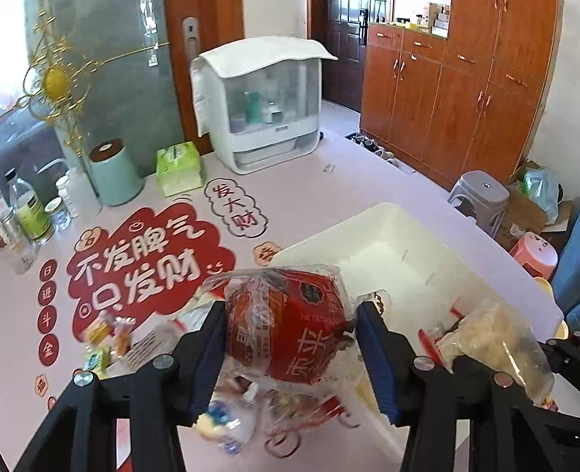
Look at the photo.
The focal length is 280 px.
- viewer distance to pixel (378, 80): 189 centimeters
- 3D distance between pixel (86, 82) and pixel (336, 85): 299 centimeters
- farther one between pixel (188, 286) and pixel (336, 85): pixel (336, 85)
- pixel (488, 321) depth: 14 centimeters
- depth reading for pixel (436, 58): 140 centimeters
